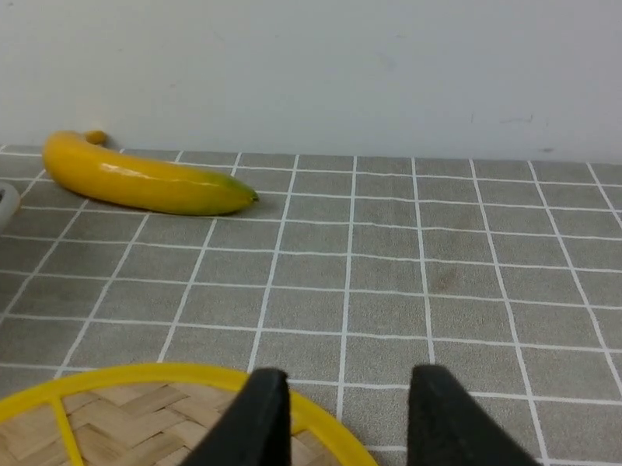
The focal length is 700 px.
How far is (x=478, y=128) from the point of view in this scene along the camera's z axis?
54.8 centimetres

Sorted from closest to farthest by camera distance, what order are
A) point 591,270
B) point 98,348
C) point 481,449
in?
point 481,449 → point 98,348 → point 591,270

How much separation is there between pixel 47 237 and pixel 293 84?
209 millimetres

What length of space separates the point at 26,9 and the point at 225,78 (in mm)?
149

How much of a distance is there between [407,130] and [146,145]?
0.211 m

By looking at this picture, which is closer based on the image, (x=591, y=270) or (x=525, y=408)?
(x=525, y=408)

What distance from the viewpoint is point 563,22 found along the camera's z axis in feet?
1.627

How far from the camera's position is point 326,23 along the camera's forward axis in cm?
50.6

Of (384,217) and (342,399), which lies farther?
(384,217)

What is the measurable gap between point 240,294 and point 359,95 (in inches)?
8.16

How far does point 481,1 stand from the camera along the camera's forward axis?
0.490 m

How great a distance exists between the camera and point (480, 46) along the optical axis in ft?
1.671

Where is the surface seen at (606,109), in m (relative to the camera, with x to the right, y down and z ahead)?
(0.224, -0.094, 0.532)

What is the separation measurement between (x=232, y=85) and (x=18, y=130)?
7.16 inches

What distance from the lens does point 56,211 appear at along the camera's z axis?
0.482m

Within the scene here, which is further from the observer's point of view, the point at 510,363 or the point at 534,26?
the point at 534,26

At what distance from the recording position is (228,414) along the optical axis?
0.097 m

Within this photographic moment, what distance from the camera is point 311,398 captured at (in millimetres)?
339

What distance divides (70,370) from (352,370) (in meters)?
0.140

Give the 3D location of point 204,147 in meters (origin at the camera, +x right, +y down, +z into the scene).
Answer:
(-0.086, -0.069, 0.572)

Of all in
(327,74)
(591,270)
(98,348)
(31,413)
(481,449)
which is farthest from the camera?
(327,74)

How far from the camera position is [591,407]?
33.6cm

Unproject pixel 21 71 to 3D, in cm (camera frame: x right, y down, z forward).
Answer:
(-22.1, -12.3, 54.7)
